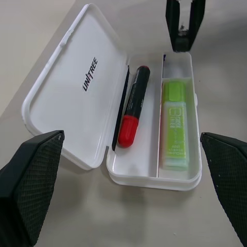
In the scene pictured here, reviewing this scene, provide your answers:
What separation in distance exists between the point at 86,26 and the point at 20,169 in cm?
19.5

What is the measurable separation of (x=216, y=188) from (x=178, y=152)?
11.3 cm

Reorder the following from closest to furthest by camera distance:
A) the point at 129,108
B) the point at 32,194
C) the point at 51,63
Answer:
1. the point at 32,194
2. the point at 51,63
3. the point at 129,108

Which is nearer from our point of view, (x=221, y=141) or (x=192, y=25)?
(x=221, y=141)

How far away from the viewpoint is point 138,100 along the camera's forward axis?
23.7cm

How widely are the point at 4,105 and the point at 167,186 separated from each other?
292mm

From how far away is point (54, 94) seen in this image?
16.4 cm

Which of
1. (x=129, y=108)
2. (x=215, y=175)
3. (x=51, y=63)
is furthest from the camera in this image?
(x=129, y=108)

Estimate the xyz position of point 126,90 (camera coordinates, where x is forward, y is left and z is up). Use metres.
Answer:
(0.261, -0.003, 0.043)

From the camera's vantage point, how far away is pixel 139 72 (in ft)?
0.871

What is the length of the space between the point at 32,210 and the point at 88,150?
123 millimetres

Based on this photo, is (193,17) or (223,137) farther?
(193,17)

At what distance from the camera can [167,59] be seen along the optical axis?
299 mm

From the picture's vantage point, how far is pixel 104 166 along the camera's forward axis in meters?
0.213

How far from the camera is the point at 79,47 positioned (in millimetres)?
202

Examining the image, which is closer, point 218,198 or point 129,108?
point 218,198

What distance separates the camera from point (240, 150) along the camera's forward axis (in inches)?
2.89

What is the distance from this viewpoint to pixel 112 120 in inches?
9.02

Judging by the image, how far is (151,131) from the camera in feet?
0.734

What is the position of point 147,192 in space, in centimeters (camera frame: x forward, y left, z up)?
(19.0, -2.2, -6.4)

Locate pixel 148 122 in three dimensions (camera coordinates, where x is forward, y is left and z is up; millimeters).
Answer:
(232, -29, 1)

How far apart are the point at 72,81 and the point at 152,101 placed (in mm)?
106
